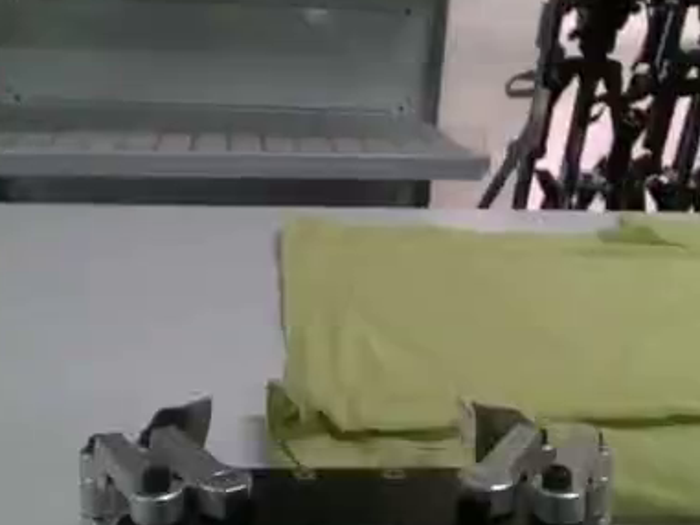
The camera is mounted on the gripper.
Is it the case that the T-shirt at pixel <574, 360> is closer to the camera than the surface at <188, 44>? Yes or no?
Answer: Yes.
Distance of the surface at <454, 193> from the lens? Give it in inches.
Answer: Roughly 57.2 in.
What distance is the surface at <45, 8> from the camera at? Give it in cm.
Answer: 111.4 cm.
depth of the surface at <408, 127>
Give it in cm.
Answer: Estimated at 119.5 cm.
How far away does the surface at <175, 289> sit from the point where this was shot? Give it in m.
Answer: 0.366 m, roughly.
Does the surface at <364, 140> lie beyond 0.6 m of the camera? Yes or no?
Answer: Yes.
